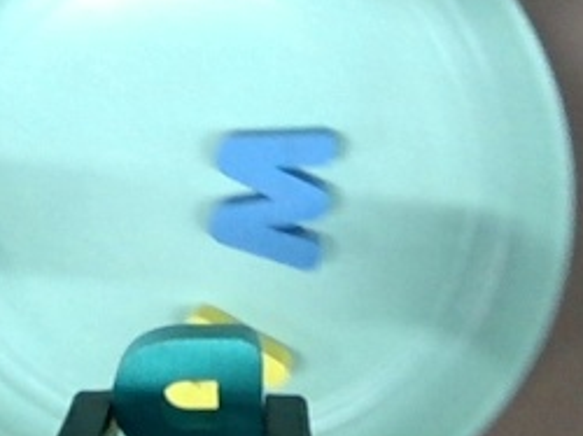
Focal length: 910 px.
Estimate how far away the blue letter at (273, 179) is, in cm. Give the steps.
Real size ≈ 3.6 cm
Edges: (260, 255), (282, 129)
Size in the image = √((282 - 260)² + (255 - 129)²) = 128 px
Depth = focal length · real size / size in the image = 910 · 3.6 / 128 = 25.6 cm
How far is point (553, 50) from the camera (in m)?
0.233
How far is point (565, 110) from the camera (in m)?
0.236
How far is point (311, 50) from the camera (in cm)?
23.6
